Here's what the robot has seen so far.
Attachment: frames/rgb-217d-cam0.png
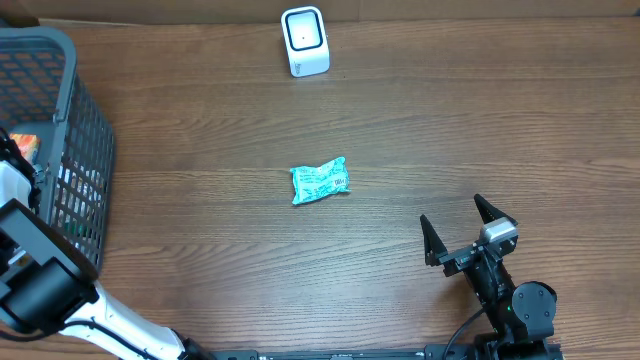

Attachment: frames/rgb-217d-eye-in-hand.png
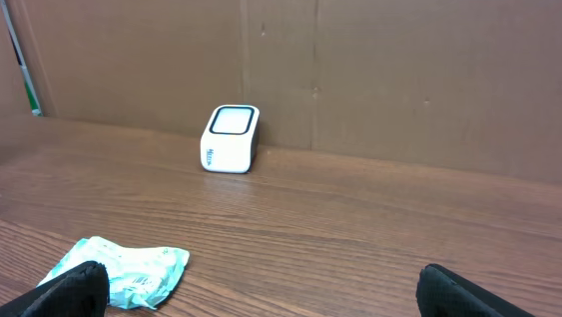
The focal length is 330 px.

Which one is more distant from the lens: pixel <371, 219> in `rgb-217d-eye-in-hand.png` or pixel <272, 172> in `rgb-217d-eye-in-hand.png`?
pixel <272, 172> in `rgb-217d-eye-in-hand.png`
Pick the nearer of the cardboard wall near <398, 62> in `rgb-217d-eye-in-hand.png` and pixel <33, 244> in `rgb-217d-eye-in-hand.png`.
pixel <33, 244> in `rgb-217d-eye-in-hand.png`
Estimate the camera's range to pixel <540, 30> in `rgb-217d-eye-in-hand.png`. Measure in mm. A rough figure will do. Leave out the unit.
472
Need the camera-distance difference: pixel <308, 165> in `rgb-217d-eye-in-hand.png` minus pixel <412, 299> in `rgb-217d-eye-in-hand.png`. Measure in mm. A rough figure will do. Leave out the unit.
277
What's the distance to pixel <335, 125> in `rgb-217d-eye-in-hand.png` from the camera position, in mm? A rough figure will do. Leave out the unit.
625
